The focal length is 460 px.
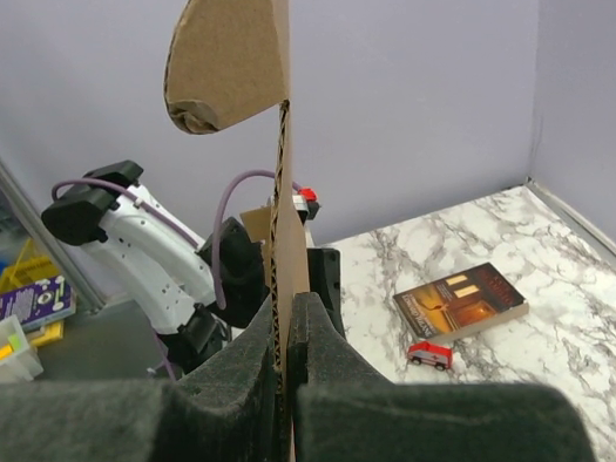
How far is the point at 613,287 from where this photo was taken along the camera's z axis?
775 millimetres

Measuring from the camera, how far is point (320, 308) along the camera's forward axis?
121mm

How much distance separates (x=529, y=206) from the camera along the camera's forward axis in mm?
980

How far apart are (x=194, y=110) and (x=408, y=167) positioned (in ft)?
3.00

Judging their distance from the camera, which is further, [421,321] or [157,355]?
[157,355]

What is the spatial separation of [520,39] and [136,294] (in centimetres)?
84.1

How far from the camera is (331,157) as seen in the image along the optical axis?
3.143 ft

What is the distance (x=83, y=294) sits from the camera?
1007 mm

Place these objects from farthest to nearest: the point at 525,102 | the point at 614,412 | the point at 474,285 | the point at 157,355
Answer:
the point at 525,102 > the point at 157,355 > the point at 474,285 > the point at 614,412

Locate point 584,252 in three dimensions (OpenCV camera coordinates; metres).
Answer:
(0.518, 0.040, 0.849)

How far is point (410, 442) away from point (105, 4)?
840mm

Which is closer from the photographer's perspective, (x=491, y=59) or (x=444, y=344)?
(x=444, y=344)

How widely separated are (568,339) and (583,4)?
55.5 centimetres

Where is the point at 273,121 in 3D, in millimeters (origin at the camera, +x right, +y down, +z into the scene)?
(-65, -209, 886)

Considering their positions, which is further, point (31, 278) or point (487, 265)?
point (31, 278)

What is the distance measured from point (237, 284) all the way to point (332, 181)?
0.47m

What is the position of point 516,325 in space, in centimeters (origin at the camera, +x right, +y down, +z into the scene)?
(34.9, 15.8, 76.1)

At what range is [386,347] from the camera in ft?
2.58

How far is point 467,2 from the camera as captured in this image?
0.83 m

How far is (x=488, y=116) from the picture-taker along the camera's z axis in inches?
38.33

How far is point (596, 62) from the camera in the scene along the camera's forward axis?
0.77 metres

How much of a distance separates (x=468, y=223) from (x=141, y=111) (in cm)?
68.7

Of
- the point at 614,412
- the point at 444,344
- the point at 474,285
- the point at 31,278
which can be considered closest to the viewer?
the point at 614,412
